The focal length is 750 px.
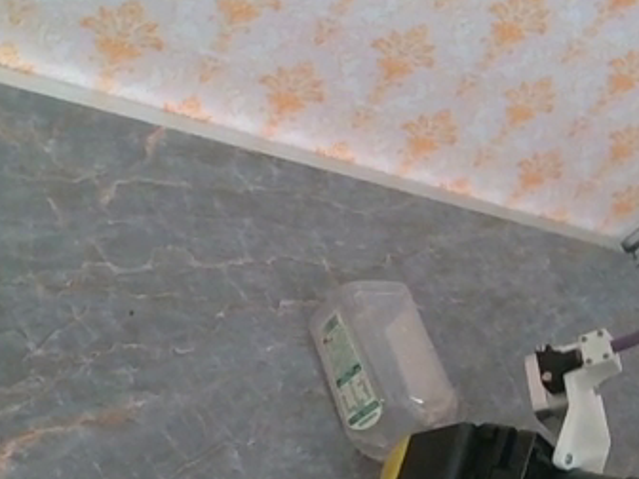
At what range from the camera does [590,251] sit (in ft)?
2.588

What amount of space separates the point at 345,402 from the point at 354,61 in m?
0.290

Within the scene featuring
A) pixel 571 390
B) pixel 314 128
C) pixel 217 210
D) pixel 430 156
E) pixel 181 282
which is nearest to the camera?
pixel 571 390

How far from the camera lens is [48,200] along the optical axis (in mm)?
466

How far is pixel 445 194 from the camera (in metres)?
0.731

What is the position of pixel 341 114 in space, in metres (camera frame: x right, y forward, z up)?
(0.018, 0.657, 0.105)

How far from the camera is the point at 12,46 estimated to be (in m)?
0.543

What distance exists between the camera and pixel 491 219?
728 mm

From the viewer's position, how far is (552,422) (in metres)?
0.406

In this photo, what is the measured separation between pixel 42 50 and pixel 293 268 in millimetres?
240

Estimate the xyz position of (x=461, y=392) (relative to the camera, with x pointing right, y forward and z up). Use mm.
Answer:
(104, 544, -113)

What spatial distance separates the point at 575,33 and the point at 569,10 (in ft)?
0.085

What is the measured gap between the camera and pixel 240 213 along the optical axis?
1.801 ft

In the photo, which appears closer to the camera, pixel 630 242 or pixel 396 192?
pixel 396 192

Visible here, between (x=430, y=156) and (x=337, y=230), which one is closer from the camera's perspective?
(x=337, y=230)

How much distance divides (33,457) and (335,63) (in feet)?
1.284

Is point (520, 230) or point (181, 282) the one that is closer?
point (181, 282)

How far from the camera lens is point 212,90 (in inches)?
23.99

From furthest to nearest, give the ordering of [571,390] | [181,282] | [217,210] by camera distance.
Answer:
[217,210] > [181,282] > [571,390]

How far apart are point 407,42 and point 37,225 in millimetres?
327

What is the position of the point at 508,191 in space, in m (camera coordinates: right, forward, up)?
(0.193, 0.779, 0.048)

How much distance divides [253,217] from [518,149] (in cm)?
30.8

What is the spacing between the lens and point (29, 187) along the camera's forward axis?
18.30 inches
